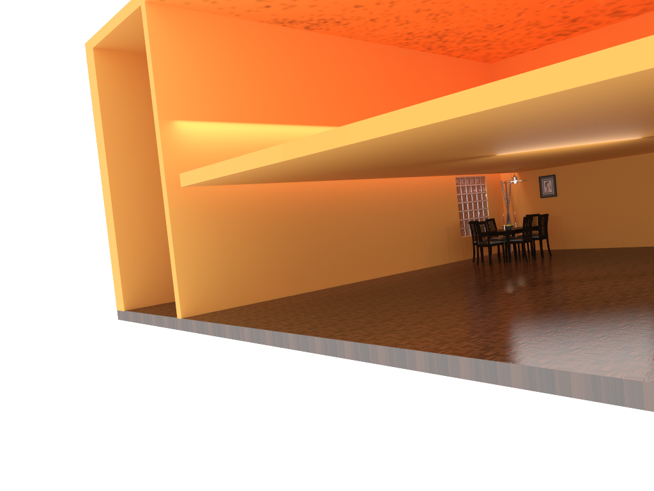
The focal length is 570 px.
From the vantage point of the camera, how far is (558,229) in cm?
1181

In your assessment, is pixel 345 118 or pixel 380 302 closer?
pixel 380 302

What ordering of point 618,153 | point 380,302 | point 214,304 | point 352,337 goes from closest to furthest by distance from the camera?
point 352,337 → point 380,302 → point 214,304 → point 618,153

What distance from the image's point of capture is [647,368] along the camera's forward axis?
3427mm

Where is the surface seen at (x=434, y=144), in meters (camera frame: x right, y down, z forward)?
(1.04, -0.97, 5.47)

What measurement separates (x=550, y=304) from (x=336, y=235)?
4.27 m

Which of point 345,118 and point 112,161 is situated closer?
point 112,161

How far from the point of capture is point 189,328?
744 centimetres

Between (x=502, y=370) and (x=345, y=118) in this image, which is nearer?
(x=502, y=370)

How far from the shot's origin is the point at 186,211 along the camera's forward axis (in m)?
7.69

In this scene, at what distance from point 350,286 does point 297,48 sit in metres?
3.90

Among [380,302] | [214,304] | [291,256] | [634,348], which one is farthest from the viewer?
[291,256]

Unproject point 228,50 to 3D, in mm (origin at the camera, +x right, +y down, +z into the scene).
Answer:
(-1430, -2827, 8207)

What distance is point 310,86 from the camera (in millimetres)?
9181

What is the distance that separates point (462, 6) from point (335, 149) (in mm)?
5147

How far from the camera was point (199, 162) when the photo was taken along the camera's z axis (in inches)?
309

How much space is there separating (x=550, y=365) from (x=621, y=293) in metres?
2.89

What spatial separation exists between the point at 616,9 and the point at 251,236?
7.41 m

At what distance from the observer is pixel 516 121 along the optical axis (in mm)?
4450

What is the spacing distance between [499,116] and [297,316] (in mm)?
3572

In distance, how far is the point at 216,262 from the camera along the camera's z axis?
26.1 feet

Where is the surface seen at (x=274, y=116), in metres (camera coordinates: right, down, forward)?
(-0.81, -1.99, 8.70)

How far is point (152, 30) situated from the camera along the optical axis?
7.47 meters
